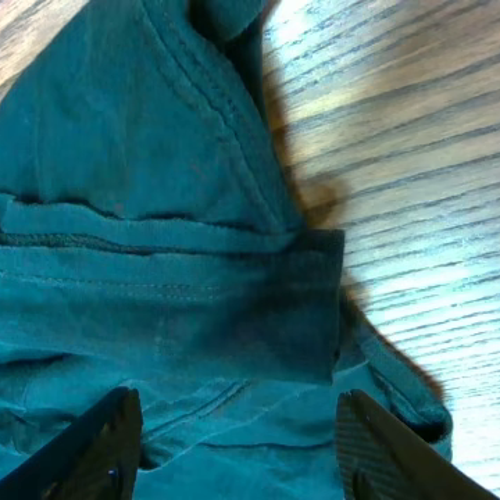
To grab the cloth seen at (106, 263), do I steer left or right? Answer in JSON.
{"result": "left"}
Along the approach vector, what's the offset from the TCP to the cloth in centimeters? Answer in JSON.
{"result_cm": 6.4}
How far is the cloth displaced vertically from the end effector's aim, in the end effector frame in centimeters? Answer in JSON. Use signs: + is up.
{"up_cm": 0.3}
